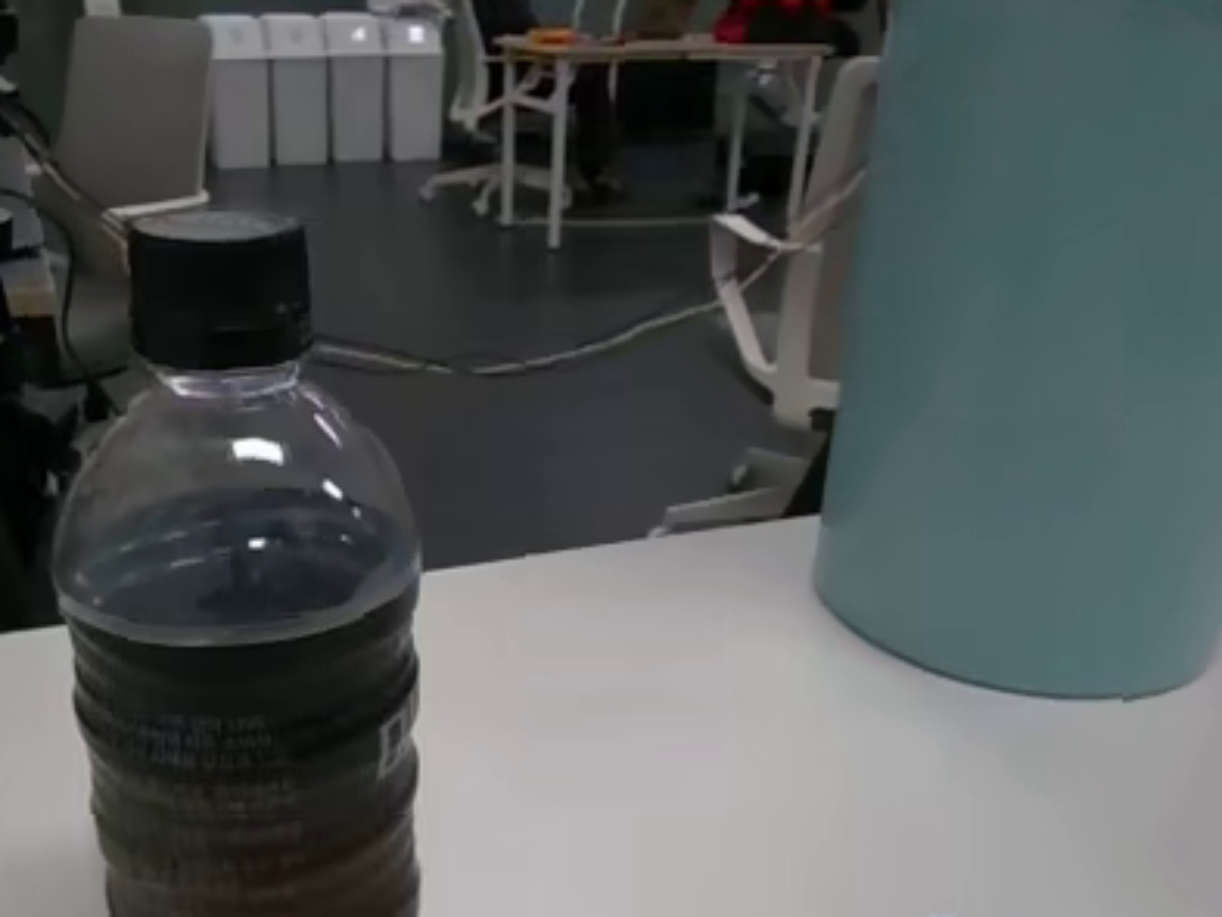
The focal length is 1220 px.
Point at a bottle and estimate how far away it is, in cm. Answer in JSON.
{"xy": [247, 679], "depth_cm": 21.1}
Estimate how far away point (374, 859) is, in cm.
24.7
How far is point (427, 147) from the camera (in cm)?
644.8
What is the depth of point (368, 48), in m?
6.183
